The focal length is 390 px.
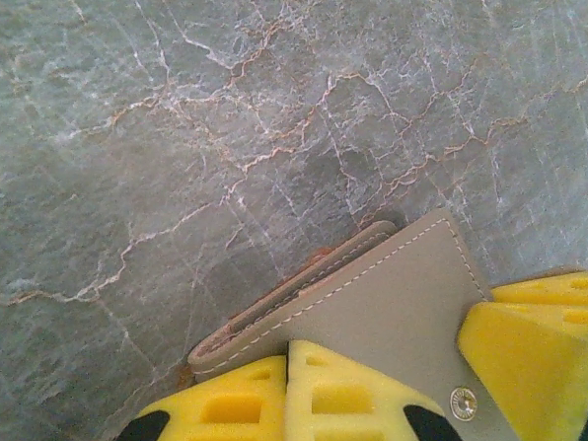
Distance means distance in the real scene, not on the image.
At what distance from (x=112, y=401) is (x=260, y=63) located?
0.09m

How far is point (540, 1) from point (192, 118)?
0.17m

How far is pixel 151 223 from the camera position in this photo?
8.5 cm

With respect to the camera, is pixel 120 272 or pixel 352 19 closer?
pixel 120 272

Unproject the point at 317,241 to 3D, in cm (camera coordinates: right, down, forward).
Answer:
(0.6, 0.6, 10.8)

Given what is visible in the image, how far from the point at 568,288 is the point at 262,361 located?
0.09 m

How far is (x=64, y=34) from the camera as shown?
77 mm

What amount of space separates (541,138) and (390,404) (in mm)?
153

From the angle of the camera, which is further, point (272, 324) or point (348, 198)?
point (348, 198)

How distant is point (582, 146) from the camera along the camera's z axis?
18.7 cm

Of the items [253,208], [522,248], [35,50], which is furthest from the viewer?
[522,248]

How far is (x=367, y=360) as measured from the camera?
0.336 ft

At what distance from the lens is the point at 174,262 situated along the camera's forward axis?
0.09m

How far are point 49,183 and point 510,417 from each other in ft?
0.38

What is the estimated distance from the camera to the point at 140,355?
0.08 meters

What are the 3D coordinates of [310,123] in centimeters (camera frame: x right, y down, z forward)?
(0.4, -2.7, 10.7)

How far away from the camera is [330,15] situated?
111 mm

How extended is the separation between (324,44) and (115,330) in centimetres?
9.1

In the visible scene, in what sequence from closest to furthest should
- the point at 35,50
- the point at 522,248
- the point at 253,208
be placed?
the point at 35,50
the point at 253,208
the point at 522,248

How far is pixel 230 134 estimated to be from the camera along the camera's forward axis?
0.10m

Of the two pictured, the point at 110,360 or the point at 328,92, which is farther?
the point at 328,92

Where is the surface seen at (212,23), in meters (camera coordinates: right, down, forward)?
(-0.020, -0.048, 0.093)

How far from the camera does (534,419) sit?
8.9 centimetres
